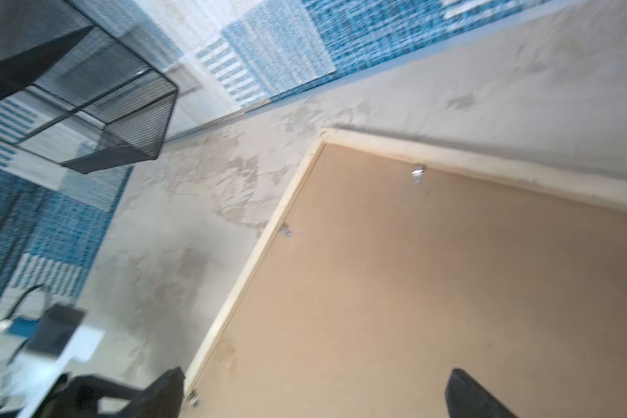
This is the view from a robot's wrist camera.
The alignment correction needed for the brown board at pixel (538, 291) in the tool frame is 14.8 cm to the right and 2.2 cm down.
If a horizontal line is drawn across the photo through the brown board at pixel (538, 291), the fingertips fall below it.
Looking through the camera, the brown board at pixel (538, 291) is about 17.5 cm away.
